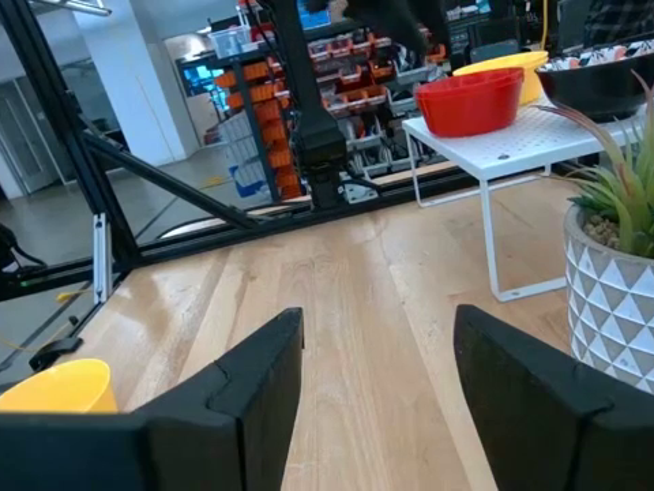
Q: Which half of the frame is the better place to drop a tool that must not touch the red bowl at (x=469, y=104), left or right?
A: left
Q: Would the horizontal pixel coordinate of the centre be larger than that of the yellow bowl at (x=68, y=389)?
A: yes
